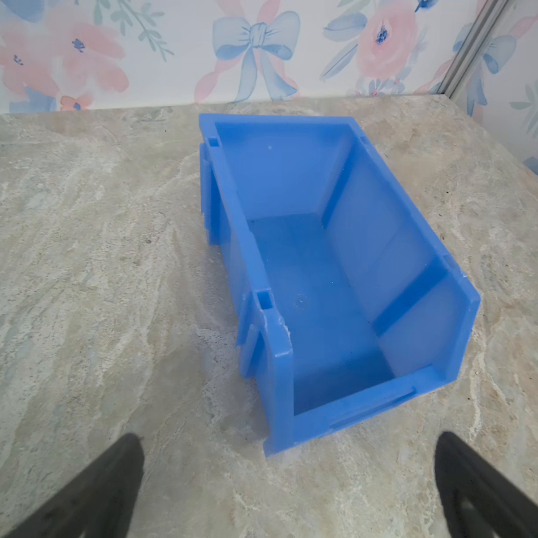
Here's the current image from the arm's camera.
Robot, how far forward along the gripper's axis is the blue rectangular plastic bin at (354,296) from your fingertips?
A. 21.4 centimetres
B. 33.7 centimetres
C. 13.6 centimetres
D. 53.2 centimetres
A
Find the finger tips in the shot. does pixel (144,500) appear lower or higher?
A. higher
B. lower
B
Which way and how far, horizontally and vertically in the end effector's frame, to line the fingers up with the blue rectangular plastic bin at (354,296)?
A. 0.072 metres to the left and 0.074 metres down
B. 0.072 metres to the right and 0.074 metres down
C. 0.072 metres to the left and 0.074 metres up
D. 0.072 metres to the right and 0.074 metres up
B
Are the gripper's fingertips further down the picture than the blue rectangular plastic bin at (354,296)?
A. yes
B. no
A
